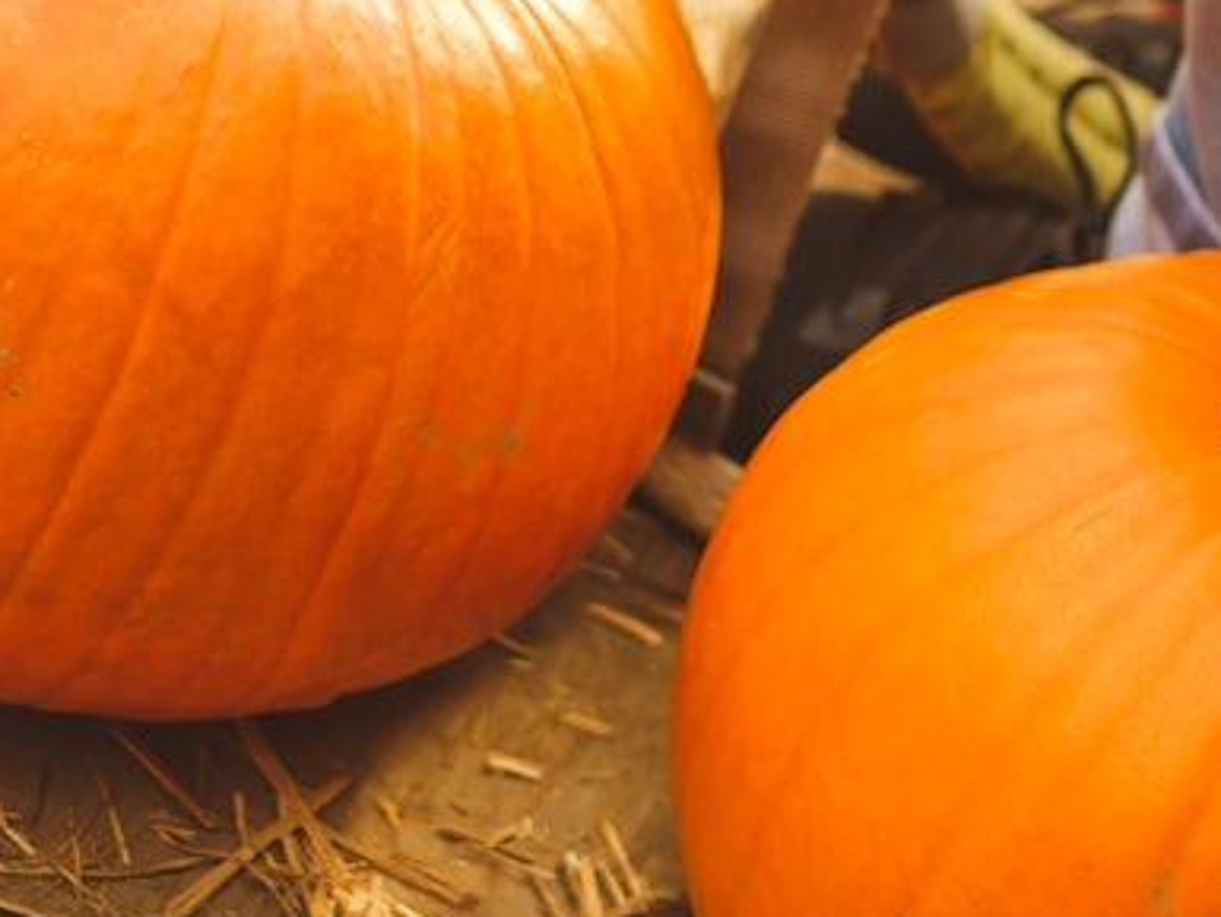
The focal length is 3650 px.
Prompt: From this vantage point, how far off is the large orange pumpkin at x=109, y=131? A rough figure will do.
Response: 80 centimeters

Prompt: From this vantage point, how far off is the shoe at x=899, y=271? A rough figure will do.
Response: 106 centimeters

